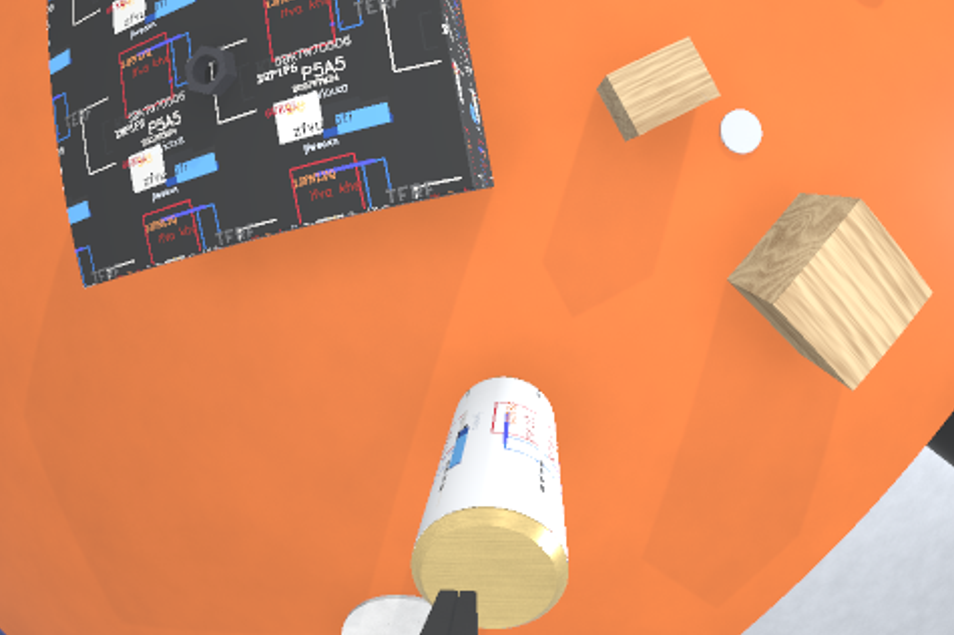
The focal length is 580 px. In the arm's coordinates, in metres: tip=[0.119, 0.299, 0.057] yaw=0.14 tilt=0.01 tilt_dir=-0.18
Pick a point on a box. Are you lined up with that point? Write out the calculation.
Box: at (300, 43)
Going straight down, the gripper lands at: (465, 564)
Error right in the image ≈ -0.059 m
Error up in the image ≈ 0.168 m
Image right, in the arm's axes = (cos(yaw), sin(yaw)) = (cos(0.14), sin(0.14)) = (0.990, 0.140)
Image up, in the arm's axes = (-sin(yaw), cos(yaw)) = (-0.140, 0.990)
Move = error right × image right + error up × image up = -0.059 × (0.990, 0.140) + 0.168 × (-0.140, 0.990) = (-0.082, 0.158) m
Goal = tip + move = (0.119, 0.299) + (-0.082, 0.158) = (0.037, 0.457) m
Distance to move = √((-0.082)² + 0.158²) = 0.178 m
Lined up (within 0.02 m)? 0.178 ≥ 0.02, so no
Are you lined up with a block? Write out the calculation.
Block: at (832, 284)
Going straight down, the gripper lands at: (465, 564)
Error right in the image ≈ 0.149 m
Error up in the image ≈ 0.083 m
Image right, in the arm's axes = (cos(yaw), sin(yaw)) = (cos(0.14), sin(0.14)) = (0.990, 0.140)
Image up, in the arm's axes = (-sin(yaw), cos(yaw)) = (-0.140, 0.990)
Move = error right × image right + error up × image up = 0.149 × (0.990, 0.140) + 0.083 × (-0.140, 0.990) = (0.136, 0.103) m
Goal = tip + move = (0.119, 0.299) + (0.136, 0.103) = (0.255, 0.402) m
Distance to move = √(0.136² + 0.103²) = 0.171 m
Lined up (within 0.02 m)? 0.171 ≥ 0.02, so no
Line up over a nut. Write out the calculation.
Nut: at (201, 65)
Going straight down, the gripper lands at: (465, 564)
Error right in the image ≈ -0.097 m
Error up in the image ≈ 0.164 m
Image right, in the arm's axes = (cos(yaw), sin(yaw)) = (cos(0.14), sin(0.14)) = (0.990, 0.140)
Image up, in the arm's axes = (-sin(yaw), cos(yaw)) = (-0.140, 0.990)
Move = error right × image right + error up × image up = -0.097 × (0.990, 0.140) + 0.164 × (-0.140, 0.990) = (-0.119, 0.149) m
Goal = tip + move = (0.119, 0.299) + (-0.119, 0.149) = (0.000, 0.448) m
Distance to move = √((-0.119)² + 0.149²) = 0.191 m
Lined up to begin with (within 0.02 m)? 0.191 ≥ 0.02, so no
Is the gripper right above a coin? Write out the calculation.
Coin: at (740, 131)
Going straight down, the gripper lands at: (465, 564)
Error right in the image ≈ 0.124 m
Error up in the image ≈ 0.150 m
Image right, in the arm's axes = (cos(yaw), sin(yaw)) = (cos(0.14), sin(0.14)) = (0.990, 0.140)
Image up, in the arm's axes = (-sin(yaw), cos(yaw)) = (-0.140, 0.990)
Move = error right × image right + error up × image up = 0.124 × (0.990, 0.140) + 0.150 × (-0.140, 0.990) = (0.102, 0.166) m
Goal = tip + move = (0.119, 0.299) + (0.102, 0.166) = (0.221, 0.465) m
Distance to move = √(0.102² + 0.166²) = 0.195 m
Lined up (within 0.02 m)? 0.195 ≥ 0.02, so no
